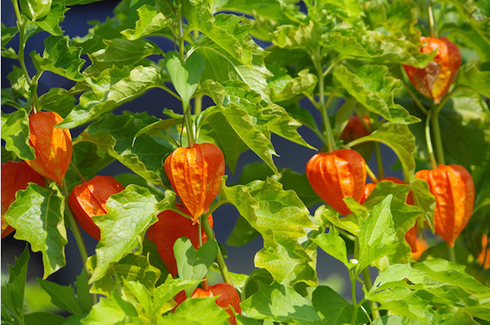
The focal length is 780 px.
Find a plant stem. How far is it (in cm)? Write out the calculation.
Position in the image: (77, 238)
Endpoints: (63, 179), (96, 302)
Apparent span = sqrt((96 - 63)^2 + (302 - 179)^2) = 127 px
Real span: about 7.9 cm
Distance = focal length * real span / apparent span = 780 * 7.9 / 127 = 48.5 cm
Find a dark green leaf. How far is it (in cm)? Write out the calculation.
Position in the image: (122, 226)
Endpoints: (92, 282), (144, 188)
Apparent span = sqrt((144 - 92)^2 + (282 - 188)^2) = 107 px
Real span: about 6.1 cm
Distance = focal length * real span / apparent span = 780 * 6.1 / 107 = 44.5 cm
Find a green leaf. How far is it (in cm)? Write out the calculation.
Position in the image: (376, 47)
Endpoints: (321, 37), (432, 58)
Apparent span = sqrt((432 - 321)^2 + (58 - 37)^2) = 113 px
Real span: about 8.1 cm
Distance = focal length * real span / apparent span = 780 * 8.1 / 113 = 55.9 cm
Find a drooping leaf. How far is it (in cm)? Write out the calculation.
Position in the image: (276, 228)
Endpoints: (251, 182), (311, 284)
Apparent span = sqrt((311 - 251)^2 + (284 - 182)^2) = 118 px
Real span: about 7.1 cm
Distance = focal length * real span / apparent span = 780 * 7.1 / 118 = 46.9 cm
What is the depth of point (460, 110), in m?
0.657
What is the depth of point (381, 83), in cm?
55.1
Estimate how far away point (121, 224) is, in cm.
44.1
